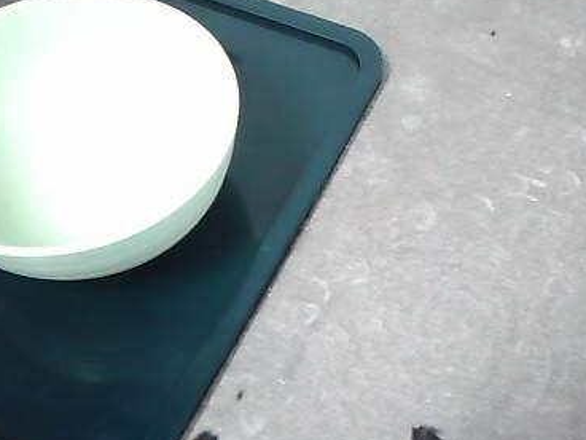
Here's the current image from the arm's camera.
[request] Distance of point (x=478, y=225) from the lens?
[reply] Roughly 32.7 cm.
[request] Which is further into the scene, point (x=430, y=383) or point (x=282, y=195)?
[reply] Point (x=282, y=195).
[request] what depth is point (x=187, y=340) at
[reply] Roughly 29.3 cm.
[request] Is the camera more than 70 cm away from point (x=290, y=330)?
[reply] No.
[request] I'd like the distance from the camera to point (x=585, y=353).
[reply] Roughly 29.1 cm.
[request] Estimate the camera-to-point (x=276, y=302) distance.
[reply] Roughly 30.6 cm.
